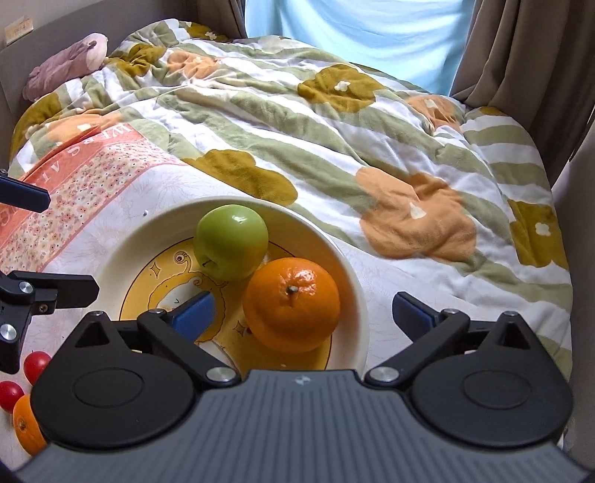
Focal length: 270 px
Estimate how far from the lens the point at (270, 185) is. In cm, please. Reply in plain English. The camera sees the point at (270, 185) at a depth of 52.8 centimetres.
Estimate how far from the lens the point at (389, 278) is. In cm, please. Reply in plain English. The camera sees the point at (389, 278) at a depth of 23.5 centimetres.
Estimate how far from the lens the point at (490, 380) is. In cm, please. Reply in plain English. The camera sees the point at (490, 380) at a depth of 4.6 centimetres.
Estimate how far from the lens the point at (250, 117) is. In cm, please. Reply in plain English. The camera sees the point at (250, 117) at a depth of 68.4 centimetres.
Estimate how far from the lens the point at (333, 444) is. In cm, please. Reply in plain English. The camera sees the point at (333, 444) at a depth of 3.7 centimetres.
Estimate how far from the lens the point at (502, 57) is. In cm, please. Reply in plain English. The camera sees the point at (502, 57) at a depth of 60.9 centimetres.
